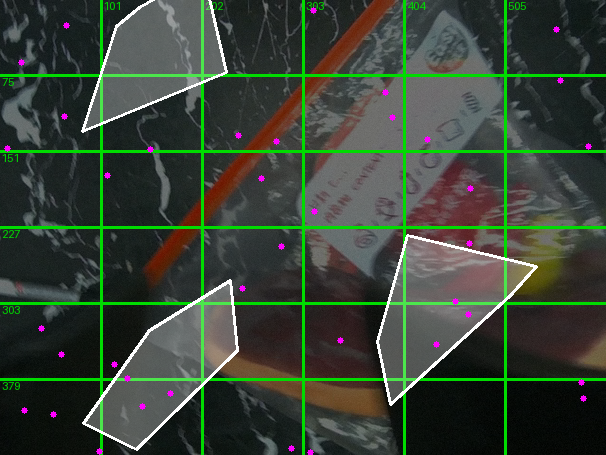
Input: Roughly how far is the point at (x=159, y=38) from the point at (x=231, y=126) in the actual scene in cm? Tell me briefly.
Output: Somewhere around 8.2 centimeters.
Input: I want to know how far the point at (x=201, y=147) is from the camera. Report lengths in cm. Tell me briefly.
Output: Close to 28.7 centimeters.
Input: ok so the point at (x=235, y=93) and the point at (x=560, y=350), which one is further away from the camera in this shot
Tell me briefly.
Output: The farther one is the point at (x=235, y=93).
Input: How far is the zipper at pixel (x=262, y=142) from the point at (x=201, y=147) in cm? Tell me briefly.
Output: The distance is about 4.3 centimeters.
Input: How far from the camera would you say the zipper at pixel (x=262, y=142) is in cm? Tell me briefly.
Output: About 29.0 centimeters.
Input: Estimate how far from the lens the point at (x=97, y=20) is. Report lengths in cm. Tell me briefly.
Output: 27.9 centimeters or so.
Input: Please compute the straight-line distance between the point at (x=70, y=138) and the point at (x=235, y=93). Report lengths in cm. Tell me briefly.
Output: Roughly 12.3 centimeters.
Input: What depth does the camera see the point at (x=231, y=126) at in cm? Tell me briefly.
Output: It's roughly 29.0 centimeters from the lens.
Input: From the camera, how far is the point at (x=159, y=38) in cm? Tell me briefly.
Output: Estimated at 28.4 centimeters.
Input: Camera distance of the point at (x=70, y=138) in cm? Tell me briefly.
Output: Looks like 27.7 centimeters.
